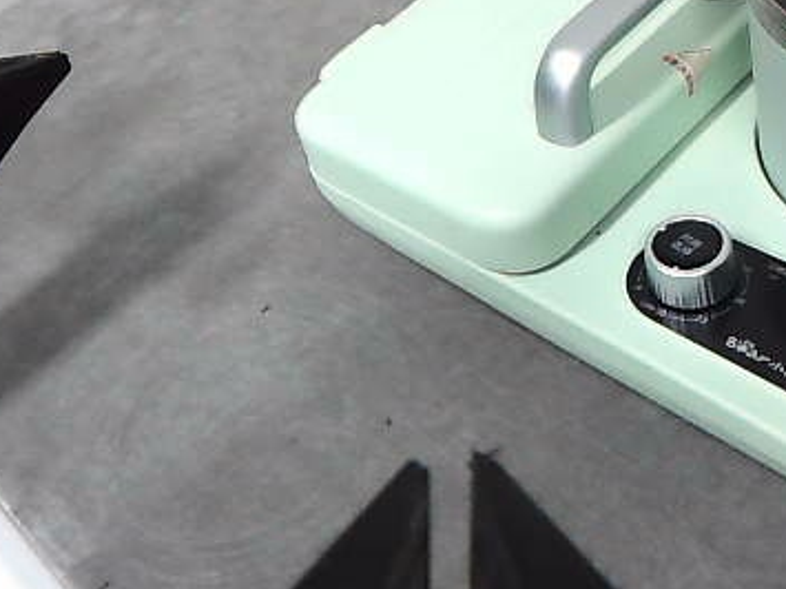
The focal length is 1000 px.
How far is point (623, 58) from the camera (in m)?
0.423
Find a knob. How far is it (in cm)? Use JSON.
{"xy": [689, 257], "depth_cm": 37.9}
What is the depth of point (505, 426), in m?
0.437
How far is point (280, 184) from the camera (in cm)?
59.1
